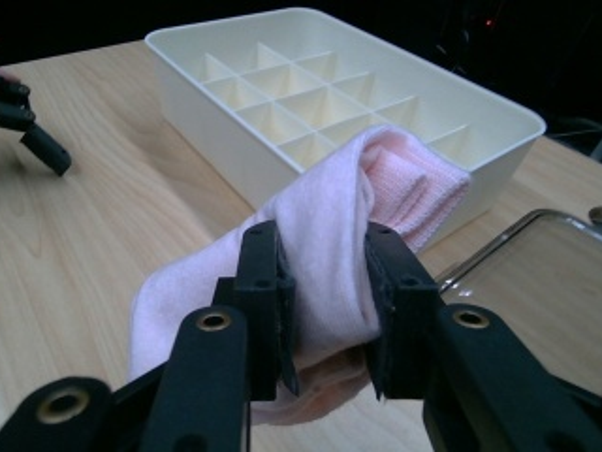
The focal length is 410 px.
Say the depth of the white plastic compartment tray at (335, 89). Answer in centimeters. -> Depth: 37.1 cm.
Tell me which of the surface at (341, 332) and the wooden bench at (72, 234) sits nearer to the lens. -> the surface at (341, 332)
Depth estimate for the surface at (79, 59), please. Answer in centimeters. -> The depth is 48.7 cm.
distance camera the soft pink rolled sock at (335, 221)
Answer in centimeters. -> 8.4 cm or so.
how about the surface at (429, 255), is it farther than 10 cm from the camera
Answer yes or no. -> yes
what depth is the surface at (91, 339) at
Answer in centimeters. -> Roughly 22.8 cm.
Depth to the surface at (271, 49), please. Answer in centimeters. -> Its depth is about 44.4 cm.
